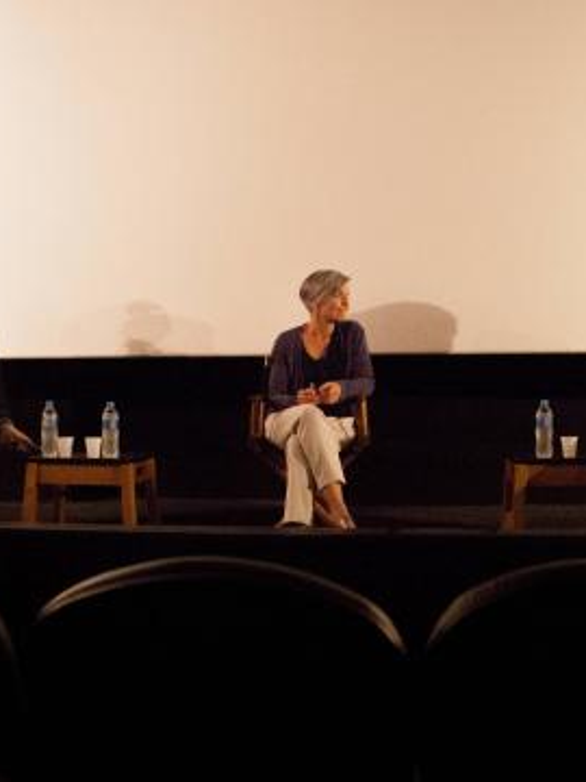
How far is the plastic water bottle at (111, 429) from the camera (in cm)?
430.5
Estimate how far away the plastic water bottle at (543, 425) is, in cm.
414.1
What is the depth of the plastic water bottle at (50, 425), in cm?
424.2
